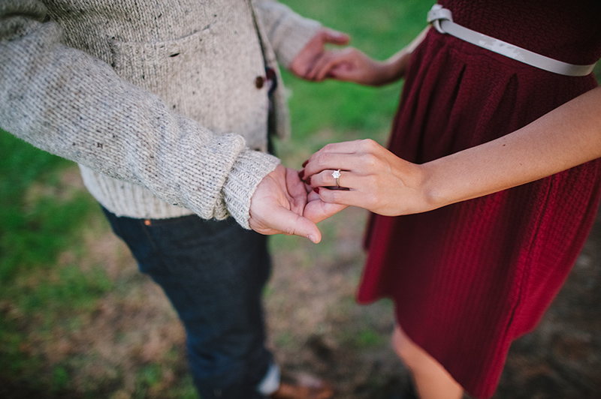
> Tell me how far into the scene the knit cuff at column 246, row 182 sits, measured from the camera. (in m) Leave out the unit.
0.522
